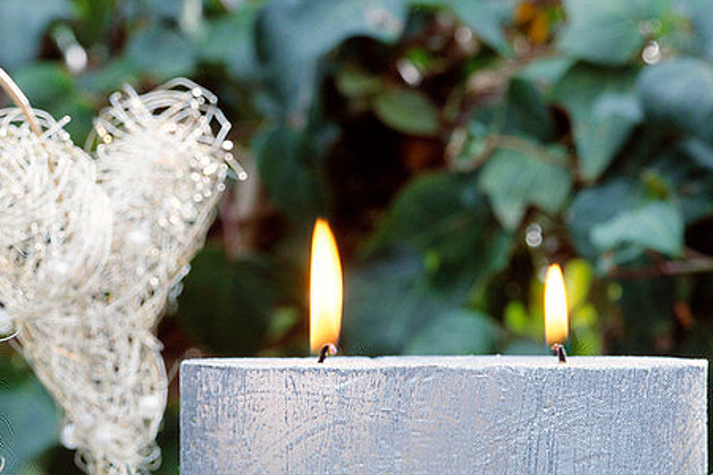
### How much distance separates the camera from the white pillar candle located at [442, 440]? Tell me briefly.
Around 729 mm.

